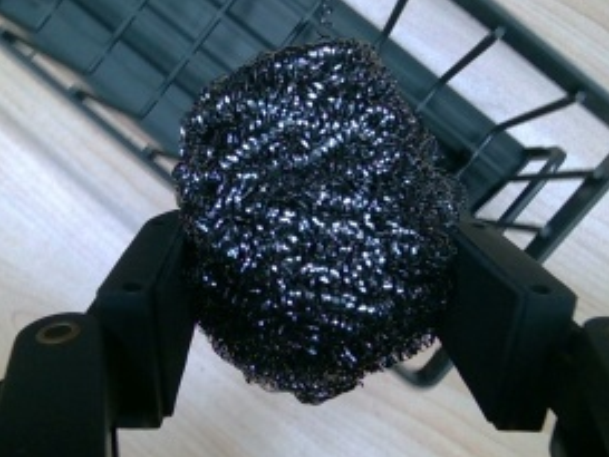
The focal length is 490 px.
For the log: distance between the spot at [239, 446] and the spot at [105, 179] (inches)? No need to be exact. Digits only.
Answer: 6
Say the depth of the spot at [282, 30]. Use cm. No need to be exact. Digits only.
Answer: 20
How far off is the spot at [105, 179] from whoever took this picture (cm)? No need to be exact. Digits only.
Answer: 23
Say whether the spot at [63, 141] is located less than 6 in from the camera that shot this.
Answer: no
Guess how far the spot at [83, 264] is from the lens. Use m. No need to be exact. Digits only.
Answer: 0.23
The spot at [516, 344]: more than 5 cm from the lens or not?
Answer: yes
